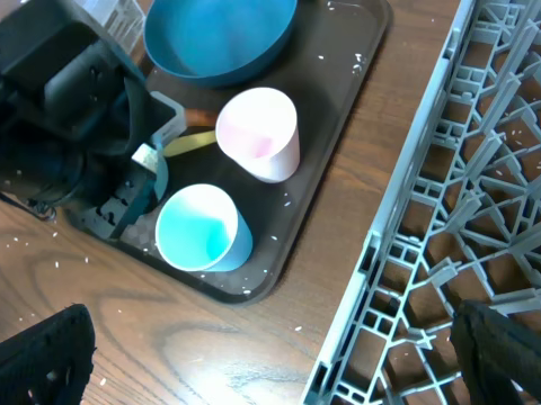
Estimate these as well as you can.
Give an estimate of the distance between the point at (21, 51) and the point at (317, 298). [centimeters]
30.0 centimetres.
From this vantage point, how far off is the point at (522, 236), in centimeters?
29.7 centimetres.
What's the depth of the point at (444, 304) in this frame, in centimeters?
31.7 centimetres.
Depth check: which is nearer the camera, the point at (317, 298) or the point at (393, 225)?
The point at (393, 225).
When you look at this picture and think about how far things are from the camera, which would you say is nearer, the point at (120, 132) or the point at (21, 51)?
The point at (21, 51).
